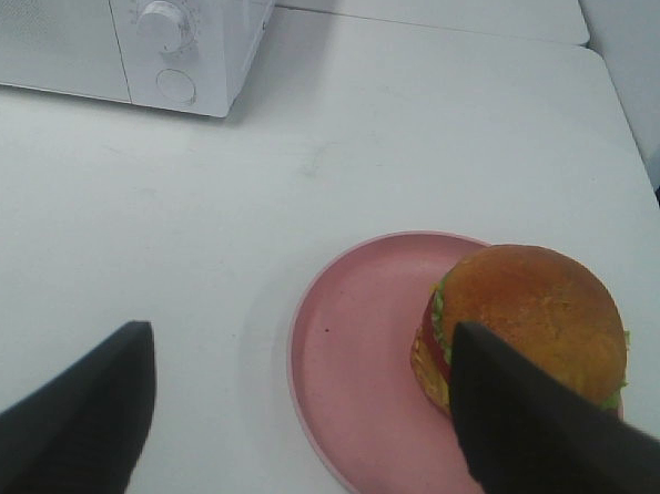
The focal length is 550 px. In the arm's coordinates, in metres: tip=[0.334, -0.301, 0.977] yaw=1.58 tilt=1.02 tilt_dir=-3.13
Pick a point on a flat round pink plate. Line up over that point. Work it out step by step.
Flat round pink plate: pixel (367, 381)
Where the gripper would land: below the picture
Offset right in the picture ≈ 0.046 m
Offset up in the picture ≈ 0.090 m
Picture right, in the arm's axes = (cos(yaw), sin(yaw)) = (cos(1.58), sin(1.58)) = (-0.009, 1.000)
Picture up, in the arm's axes = (-sin(yaw), cos(yaw)) = (-1.000, -0.009)
Move = offset right · picture right + offset up · picture up = 0.046 · (-0.009, 1.000) + 0.090 · (-1.000, -0.009) = (-0.090, 0.045) m
Goal = tip + move = (0.334, -0.301) + (-0.090, 0.045) = (0.244, -0.256) m
Length of the move = √((-0.090)² + 0.045²) = 0.101 m
Lined up already (within 0.02 m)? 0.101 ≥ 0.02, so no
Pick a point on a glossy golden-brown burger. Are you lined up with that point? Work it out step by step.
Glossy golden-brown burger: pixel (527, 320)
Where the gripper would land: below the picture
Offset right in the picture ≈ 0.123 m
Offset up in the picture ≈ 0.090 m
Picture right, in the arm's axes = (cos(yaw), sin(yaw)) = (cos(1.58), sin(1.58)) = (-0.009, 1.000)
Picture up, in the arm's axes = (-sin(yaw), cos(yaw)) = (-1.000, -0.009)
Move = offset right · picture right + offset up · picture up = 0.123 · (-0.009, 1.000) + 0.090 · (-1.000, -0.009) = (-0.091, 0.122) m
Goal = tip + move = (0.334, -0.301) + (-0.091, 0.122) = (0.243, -0.179) m
Length of the move = √((-0.091)² + 0.122²) = 0.152 m
Lined up (within 0.02 m)? 0.152 ≥ 0.02, so no
